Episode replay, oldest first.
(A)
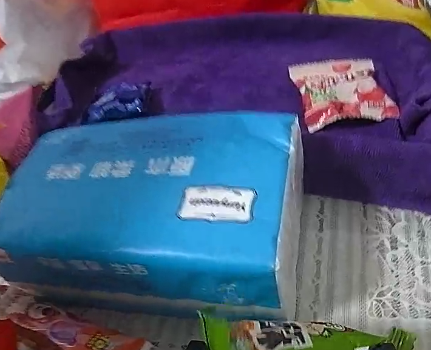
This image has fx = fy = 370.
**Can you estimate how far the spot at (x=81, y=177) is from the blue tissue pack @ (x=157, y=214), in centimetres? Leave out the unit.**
5.0

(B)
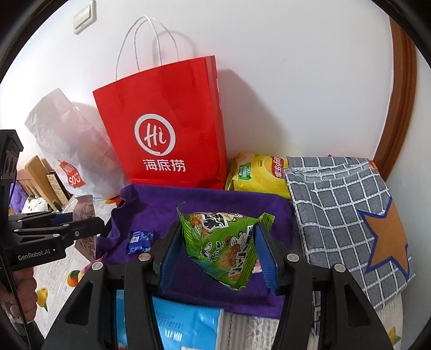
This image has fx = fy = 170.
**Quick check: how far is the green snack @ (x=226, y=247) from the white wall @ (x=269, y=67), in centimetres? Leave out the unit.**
31.9

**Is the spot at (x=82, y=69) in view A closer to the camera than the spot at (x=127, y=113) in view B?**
nope

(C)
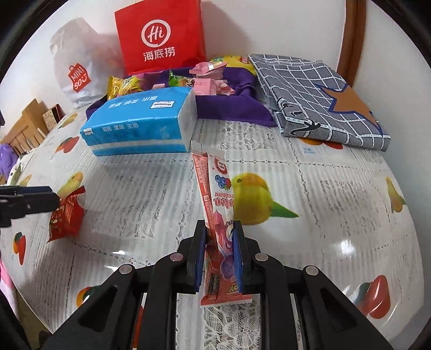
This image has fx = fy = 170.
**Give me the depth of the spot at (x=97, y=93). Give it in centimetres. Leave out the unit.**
35.0

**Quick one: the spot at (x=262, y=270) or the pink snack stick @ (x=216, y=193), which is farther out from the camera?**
pink snack stick @ (x=216, y=193)

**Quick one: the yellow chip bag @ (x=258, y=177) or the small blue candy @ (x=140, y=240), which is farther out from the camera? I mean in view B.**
yellow chip bag

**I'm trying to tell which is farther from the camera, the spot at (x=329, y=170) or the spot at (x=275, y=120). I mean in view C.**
spot at (x=275, y=120)

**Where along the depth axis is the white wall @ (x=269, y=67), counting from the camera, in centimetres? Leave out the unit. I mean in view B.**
25.4

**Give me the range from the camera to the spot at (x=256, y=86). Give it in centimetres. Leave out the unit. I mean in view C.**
31.2

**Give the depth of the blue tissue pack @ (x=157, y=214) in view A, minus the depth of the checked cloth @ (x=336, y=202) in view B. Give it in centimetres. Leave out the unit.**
-12.7

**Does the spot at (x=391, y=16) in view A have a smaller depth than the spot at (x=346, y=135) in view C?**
nope

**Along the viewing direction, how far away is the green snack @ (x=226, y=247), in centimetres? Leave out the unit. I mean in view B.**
10.8

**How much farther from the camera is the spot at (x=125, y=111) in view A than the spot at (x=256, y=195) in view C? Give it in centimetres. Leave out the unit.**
14.0

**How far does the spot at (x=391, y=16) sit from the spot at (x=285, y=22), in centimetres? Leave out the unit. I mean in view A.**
10.4

